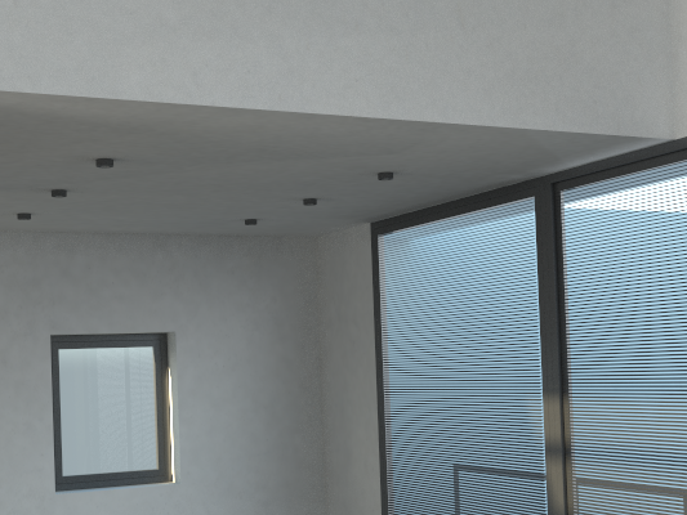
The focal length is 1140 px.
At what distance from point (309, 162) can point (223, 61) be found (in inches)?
50.9

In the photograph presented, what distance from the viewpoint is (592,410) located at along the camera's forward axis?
5.89 metres

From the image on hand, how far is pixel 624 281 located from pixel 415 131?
1.45 meters

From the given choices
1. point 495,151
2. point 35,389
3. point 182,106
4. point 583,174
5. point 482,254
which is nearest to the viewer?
point 182,106

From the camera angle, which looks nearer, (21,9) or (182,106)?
(21,9)

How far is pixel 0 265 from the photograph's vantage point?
7730 millimetres

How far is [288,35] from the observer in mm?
4508

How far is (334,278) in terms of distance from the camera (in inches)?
335

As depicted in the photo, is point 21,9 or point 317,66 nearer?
point 21,9

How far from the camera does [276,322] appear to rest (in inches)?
339

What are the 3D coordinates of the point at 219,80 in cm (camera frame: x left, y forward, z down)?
(47, 436, -66)

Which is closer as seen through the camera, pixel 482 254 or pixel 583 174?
pixel 583 174

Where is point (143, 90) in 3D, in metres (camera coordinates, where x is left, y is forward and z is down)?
(0.73, 4.21, -0.61)

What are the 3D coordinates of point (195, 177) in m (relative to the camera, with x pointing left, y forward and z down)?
(0.76, 5.88, -0.41)

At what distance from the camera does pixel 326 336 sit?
8626 millimetres

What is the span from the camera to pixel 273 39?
176 inches

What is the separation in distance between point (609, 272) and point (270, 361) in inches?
135

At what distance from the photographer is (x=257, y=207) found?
23.2 feet

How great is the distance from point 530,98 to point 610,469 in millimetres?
1990

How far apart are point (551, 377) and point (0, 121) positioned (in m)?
3.21

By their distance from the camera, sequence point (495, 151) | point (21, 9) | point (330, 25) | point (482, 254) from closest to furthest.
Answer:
point (21, 9)
point (330, 25)
point (495, 151)
point (482, 254)

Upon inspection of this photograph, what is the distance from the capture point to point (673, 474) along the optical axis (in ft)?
17.6

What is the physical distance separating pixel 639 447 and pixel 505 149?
1583mm
